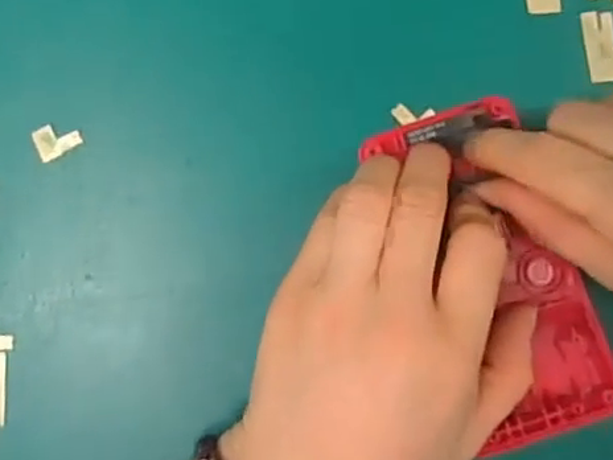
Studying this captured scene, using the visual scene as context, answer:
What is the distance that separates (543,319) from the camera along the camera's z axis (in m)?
0.291

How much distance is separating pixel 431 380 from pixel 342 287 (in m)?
0.039

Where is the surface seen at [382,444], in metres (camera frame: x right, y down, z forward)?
(0.023, 0.064, 0.245)

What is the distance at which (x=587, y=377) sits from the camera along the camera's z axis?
0.946ft

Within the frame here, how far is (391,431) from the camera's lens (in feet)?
0.801

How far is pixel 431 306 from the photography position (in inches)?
9.75

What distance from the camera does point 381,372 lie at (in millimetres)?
245

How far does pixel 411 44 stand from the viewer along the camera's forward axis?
47.4 cm

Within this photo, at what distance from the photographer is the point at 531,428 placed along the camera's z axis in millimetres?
287

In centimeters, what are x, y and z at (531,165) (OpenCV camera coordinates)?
(7.5, -2.2, 25.5)

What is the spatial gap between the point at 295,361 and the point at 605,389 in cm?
11.7

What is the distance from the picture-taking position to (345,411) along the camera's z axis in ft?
0.807

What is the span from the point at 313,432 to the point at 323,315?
0.036 meters

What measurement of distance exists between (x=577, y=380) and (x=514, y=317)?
3.4 centimetres

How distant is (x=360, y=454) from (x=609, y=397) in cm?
10.2

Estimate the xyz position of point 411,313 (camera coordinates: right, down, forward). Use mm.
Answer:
(33, 26, 247)

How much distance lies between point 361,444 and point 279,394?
0.030 metres

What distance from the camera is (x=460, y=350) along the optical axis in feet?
0.811
